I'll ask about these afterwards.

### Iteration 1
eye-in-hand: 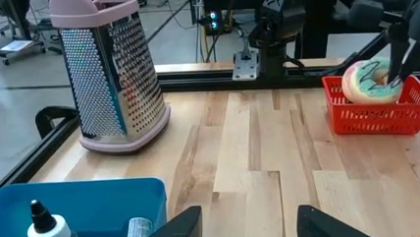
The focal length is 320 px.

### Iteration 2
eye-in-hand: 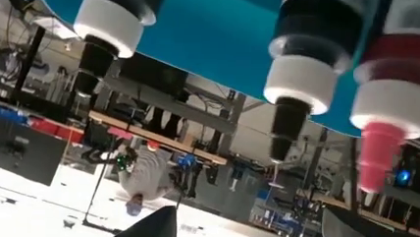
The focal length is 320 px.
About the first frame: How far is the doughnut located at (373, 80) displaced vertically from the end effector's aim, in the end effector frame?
Offset is 0.9 centimeters up.

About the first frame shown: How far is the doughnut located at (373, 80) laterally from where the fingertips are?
21.3 centimeters right to line up with the doughnut located at (373, 80).

